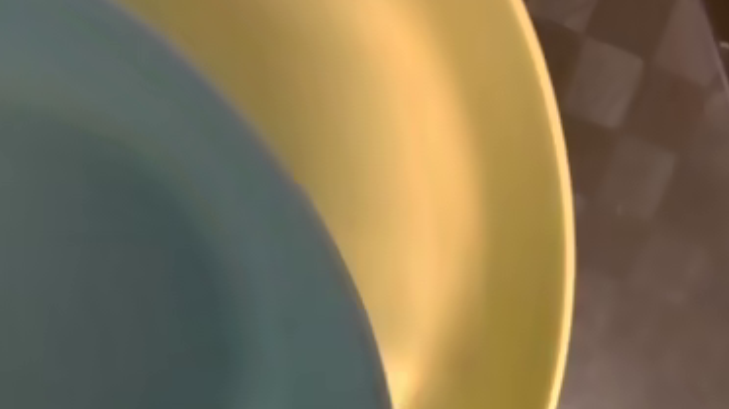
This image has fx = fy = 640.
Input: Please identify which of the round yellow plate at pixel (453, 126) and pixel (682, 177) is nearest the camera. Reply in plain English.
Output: It looks like the round yellow plate at pixel (453, 126) is nearer.
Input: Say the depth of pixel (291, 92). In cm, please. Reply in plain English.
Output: I'd estimate 9.8 cm.
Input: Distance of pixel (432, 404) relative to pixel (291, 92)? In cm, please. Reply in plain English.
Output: About 5.4 cm apart.
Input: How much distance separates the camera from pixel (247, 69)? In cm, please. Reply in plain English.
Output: It's 9.7 cm away.
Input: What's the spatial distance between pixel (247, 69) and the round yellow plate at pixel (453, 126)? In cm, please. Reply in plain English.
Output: Approximately 3.2 cm.
